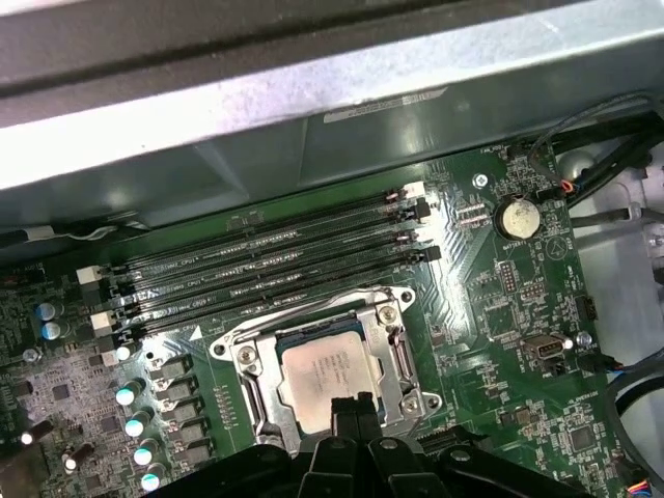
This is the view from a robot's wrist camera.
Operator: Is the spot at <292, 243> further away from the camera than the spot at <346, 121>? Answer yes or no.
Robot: yes
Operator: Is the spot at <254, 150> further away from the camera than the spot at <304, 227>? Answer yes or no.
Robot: no
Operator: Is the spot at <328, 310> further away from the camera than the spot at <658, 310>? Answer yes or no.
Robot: no
